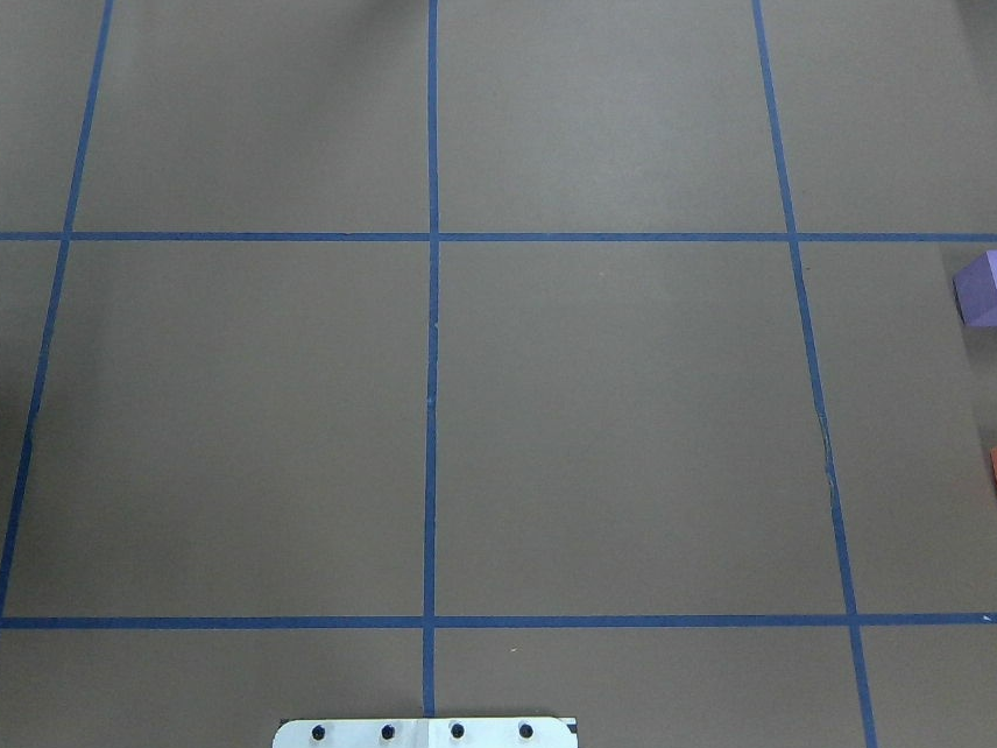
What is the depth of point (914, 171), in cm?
93.7
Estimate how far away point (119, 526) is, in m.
0.787
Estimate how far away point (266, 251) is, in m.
0.894
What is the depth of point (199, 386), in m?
0.838
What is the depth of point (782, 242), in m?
0.902
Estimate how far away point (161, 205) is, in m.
0.909
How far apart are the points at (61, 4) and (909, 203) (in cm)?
104.2
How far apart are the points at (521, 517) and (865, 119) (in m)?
0.631
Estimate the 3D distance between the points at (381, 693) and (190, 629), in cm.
18.6
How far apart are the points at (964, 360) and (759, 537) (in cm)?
30.2
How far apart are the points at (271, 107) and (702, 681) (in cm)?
76.4
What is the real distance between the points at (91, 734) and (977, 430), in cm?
89.6
